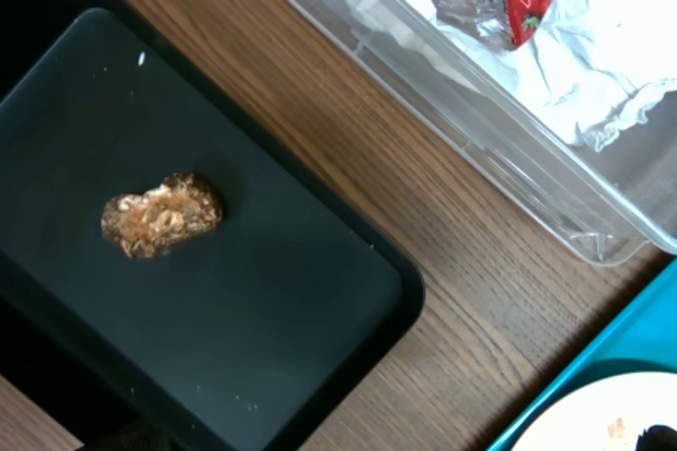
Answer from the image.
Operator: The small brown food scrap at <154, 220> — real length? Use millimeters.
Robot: 66
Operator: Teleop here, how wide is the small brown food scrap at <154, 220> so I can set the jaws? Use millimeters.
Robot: 33
